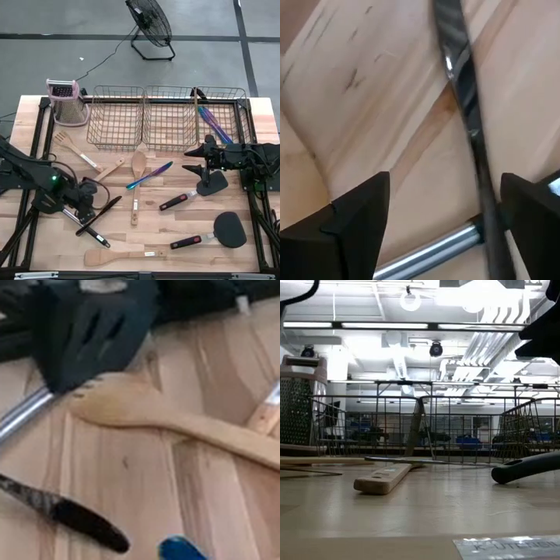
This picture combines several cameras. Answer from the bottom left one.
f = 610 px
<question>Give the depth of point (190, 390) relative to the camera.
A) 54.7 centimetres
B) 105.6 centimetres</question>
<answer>A</answer>
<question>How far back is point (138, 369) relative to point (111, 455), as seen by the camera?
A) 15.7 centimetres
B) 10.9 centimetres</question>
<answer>B</answer>
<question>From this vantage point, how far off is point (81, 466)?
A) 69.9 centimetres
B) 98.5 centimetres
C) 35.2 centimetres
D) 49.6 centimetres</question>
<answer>D</answer>
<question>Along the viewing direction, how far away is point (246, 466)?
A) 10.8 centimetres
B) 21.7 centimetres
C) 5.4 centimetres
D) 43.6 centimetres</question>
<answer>D</answer>
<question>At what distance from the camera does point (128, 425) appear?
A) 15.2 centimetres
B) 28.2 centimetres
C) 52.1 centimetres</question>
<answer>C</answer>
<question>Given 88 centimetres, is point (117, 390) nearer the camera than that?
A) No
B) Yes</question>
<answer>B</answer>
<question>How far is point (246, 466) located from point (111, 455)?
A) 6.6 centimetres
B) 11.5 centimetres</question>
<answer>B</answer>
